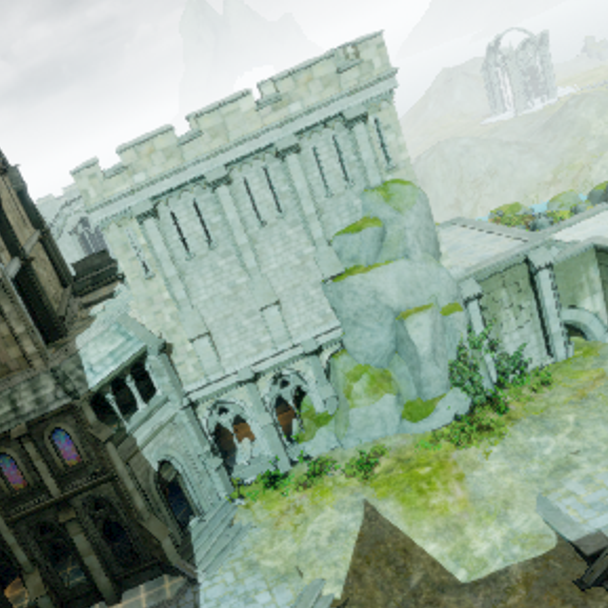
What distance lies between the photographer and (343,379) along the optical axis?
104ft

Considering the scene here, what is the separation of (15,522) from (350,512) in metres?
14.0

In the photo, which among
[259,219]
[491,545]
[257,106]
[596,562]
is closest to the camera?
[596,562]

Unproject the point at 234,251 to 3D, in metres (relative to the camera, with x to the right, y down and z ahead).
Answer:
(-3.24, -2.22, 30.12)

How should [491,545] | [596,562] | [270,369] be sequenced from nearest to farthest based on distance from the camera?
[596,562] < [491,545] < [270,369]

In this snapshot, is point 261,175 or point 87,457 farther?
point 261,175

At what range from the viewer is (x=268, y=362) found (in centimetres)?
3099

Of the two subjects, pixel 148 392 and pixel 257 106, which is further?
pixel 148 392

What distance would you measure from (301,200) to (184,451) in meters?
12.4

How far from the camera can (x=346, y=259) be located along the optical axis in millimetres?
30988

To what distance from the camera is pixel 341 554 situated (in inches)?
1024

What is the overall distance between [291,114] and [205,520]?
1831cm

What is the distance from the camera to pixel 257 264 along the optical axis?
30.4m

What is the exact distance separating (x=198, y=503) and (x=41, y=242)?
1707 centimetres

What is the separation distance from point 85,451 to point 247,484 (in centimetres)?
910

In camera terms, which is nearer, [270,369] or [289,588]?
[289,588]

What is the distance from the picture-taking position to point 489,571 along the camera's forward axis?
24383 mm

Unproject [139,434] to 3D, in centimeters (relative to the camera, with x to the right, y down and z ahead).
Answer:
(-726, 574, 2835)

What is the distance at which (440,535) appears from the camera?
84.8ft

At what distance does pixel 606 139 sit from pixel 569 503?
66.3 m

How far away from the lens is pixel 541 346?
3481 cm

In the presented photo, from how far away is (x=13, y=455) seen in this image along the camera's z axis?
25.4m

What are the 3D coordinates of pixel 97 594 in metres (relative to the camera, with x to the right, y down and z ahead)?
(-9.13, 12.88, 27.54)
